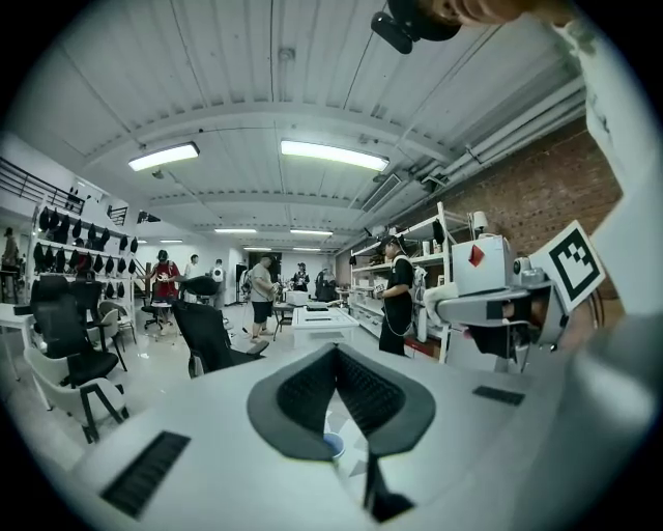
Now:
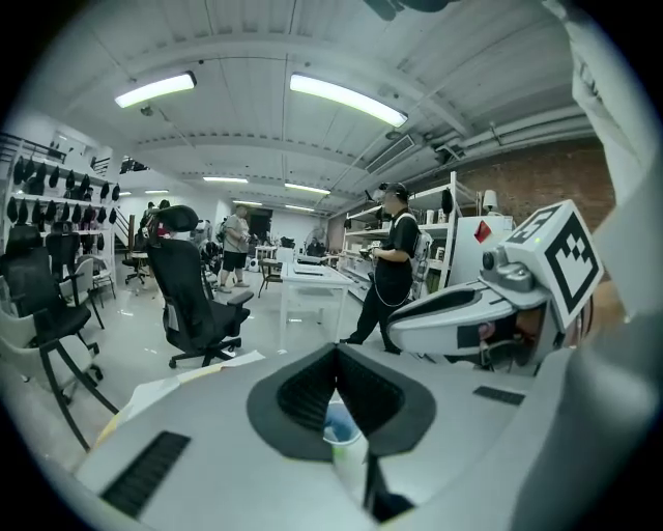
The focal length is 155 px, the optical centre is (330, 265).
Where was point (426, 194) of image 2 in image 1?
[418, 227]
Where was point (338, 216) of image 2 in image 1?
[343, 252]
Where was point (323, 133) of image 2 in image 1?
[318, 183]
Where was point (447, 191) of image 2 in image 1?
[436, 222]
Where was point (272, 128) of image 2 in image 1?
[273, 183]
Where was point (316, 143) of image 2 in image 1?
[313, 192]
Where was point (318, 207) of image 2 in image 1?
[324, 246]
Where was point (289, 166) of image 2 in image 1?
[292, 214]
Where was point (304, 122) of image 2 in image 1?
[300, 176]
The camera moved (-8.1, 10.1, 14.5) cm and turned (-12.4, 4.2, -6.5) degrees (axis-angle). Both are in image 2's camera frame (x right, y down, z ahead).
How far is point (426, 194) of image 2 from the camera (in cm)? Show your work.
Match in image 1: (418, 227)
Lens distortion: too large to triangulate
Depth by eye: about 158.1 cm
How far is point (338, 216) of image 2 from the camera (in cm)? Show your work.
Match in image 1: (343, 252)
Lens distortion: small
Corrected for the turn = (343, 252) rotated by (12.4, -4.2, 6.5) degrees = (335, 218)
Parallax in x = 335 - 338 = -3 px, too small to triangulate
Depth by eye: about 494.9 cm
